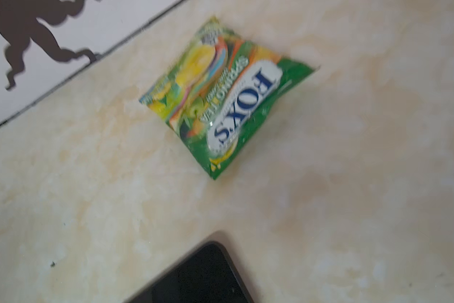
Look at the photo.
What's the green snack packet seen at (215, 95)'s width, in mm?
116 millimeters
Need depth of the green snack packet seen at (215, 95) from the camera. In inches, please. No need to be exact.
10 inches
